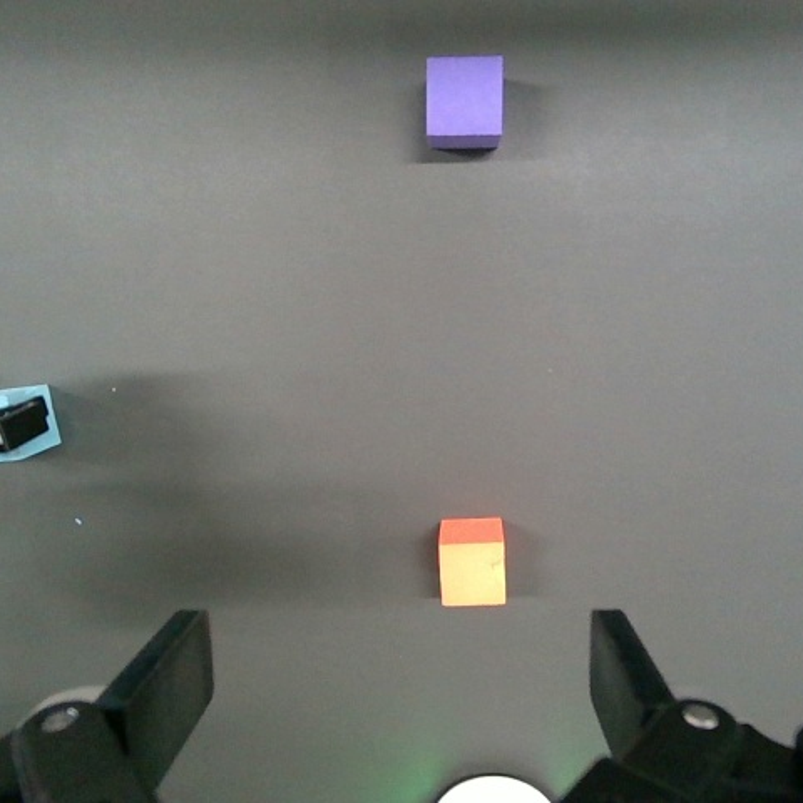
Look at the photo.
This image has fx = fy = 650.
[request] Would the orange block near 469,542 make it through a 80 millimetres-wide passage?
[reply] Yes
[request] need distance the orange block near 469,542 to the purple block near 465,84
[reply] 397 millimetres
